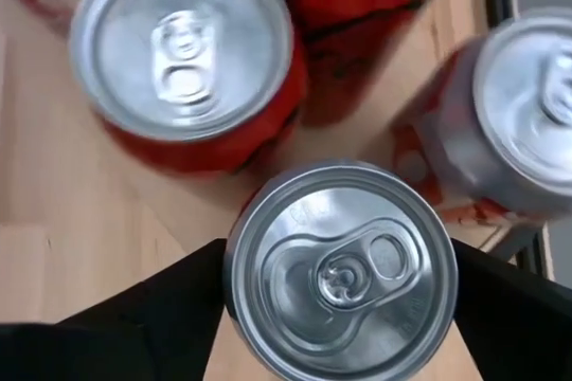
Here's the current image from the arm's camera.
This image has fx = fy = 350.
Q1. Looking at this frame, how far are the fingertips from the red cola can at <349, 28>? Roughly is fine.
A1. 7 cm

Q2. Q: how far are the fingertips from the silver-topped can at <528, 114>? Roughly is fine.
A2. 7 cm

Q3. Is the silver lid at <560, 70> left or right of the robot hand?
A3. right

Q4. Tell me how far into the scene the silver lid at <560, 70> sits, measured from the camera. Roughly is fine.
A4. 10 cm

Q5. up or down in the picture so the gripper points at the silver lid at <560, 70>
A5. up

